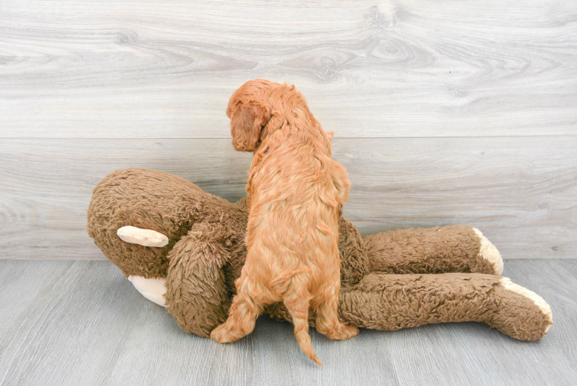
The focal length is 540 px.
### Compute the real length of the puppy at (288, 214).
The true length of the puppy at (288, 214), not its pixel size, is 13.8 in.

### In this picture, how far from the camera is the puppy at (288, 214)?
Seen from the camera, the puppy at (288, 214) lies at a depth of 25.5 in.

